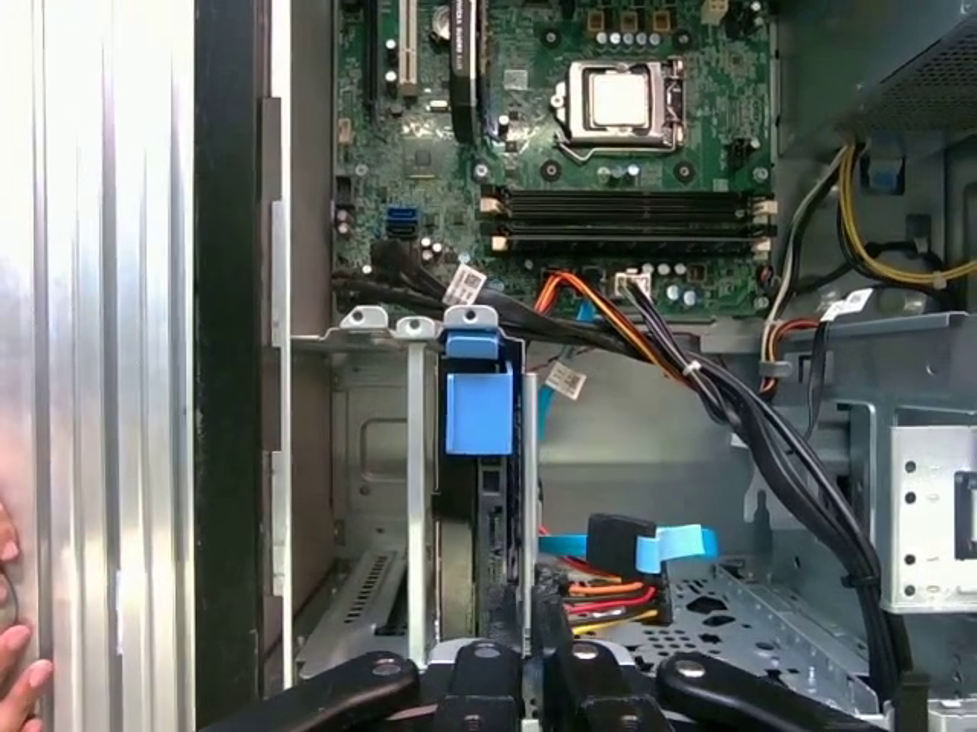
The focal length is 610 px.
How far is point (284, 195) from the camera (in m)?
0.18
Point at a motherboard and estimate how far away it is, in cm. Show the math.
Location: (524, 138)
Edge pixels: (336, 159), (771, 159)
Apparent span = 771 - 336 = 435 px
Actual span: about 24.4 cm
Depth = focal length * actual span / apparent span = 610 * 24.4 / 435 = 34.2 cm
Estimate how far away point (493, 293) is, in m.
0.27
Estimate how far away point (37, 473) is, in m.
0.35
